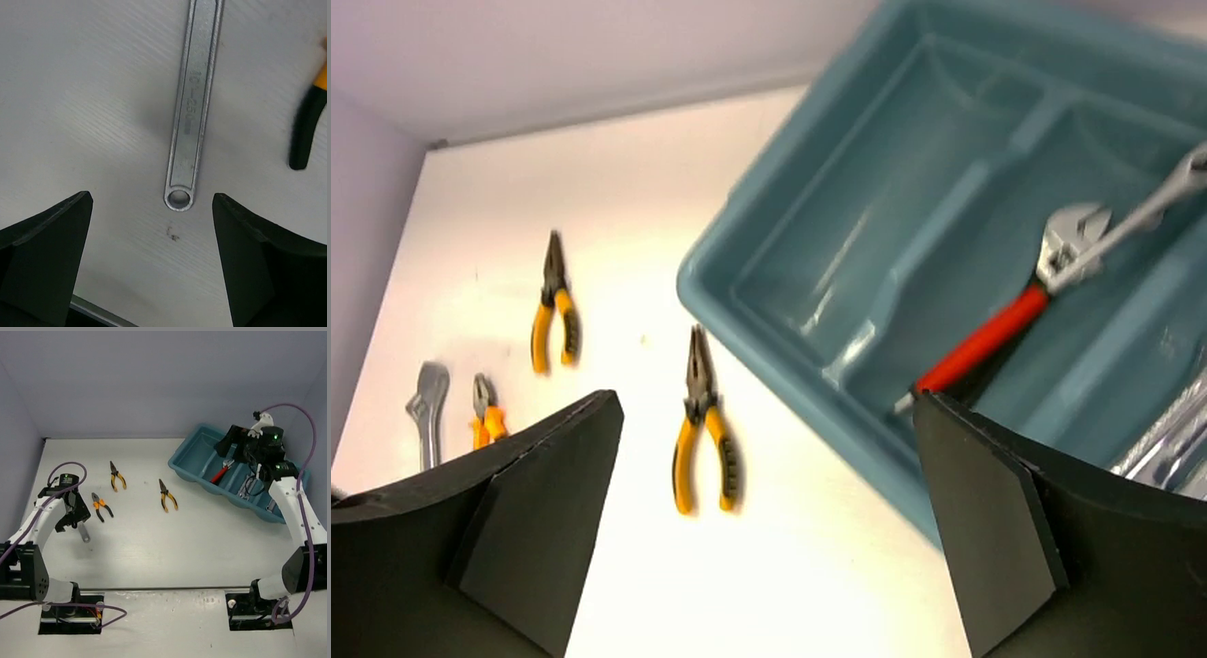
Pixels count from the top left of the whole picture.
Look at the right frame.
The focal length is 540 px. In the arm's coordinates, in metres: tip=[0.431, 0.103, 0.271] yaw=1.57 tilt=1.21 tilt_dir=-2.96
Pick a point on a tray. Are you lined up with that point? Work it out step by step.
Tray: at (879, 260)
Going straight down, the gripper lands at: (930, 462)
Offset right in the image ≈ -0.023 m
Offset up in the image ≈ 0.152 m
Image right, in the arm's axes = (cos(yaw), sin(yaw)) = (cos(1.57), sin(1.57)) = (0.001, 1.000)
Image up, in the arm's axes = (-sin(yaw), cos(yaw)) = (-1.000, 0.001)
Move = offset right · image right + offset up · image up = -0.023 · (0.001, 1.000) + 0.152 · (-1.000, 0.001) = (-0.152, -0.023) m
Goal = tip + move = (0.431, 0.103) + (-0.152, -0.023) = (0.279, 0.080) m
Length of the move = √((-0.152)² + (-0.023)²) = 0.154 m
Lined up (within 0.02 m)? 0.154 ≥ 0.02, so no
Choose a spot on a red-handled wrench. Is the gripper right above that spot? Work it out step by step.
Red-handled wrench: at (995, 340)
Going straight down, the gripper lands at: (930, 462)
Offset right in the image ≈ 0.054 m
Offset up in the image ≈ 0.074 m
Image right, in the arm's axes = (cos(yaw), sin(yaw)) = (cos(1.57), sin(1.57)) = (0.001, 1.000)
Image up, in the arm's axes = (-sin(yaw), cos(yaw)) = (-1.000, 0.001)
Move = offset right · image right + offset up · image up = 0.054 · (0.001, 1.000) + 0.074 · (-1.000, 0.001) = (-0.074, 0.054) m
Goal = tip + move = (0.431, 0.103) + (-0.074, 0.054) = (0.357, 0.157) m
Length of the move = √((-0.074)² + 0.054²) = 0.092 m
Lined up (within 0.02 m)? 0.092 ≥ 0.02, so no
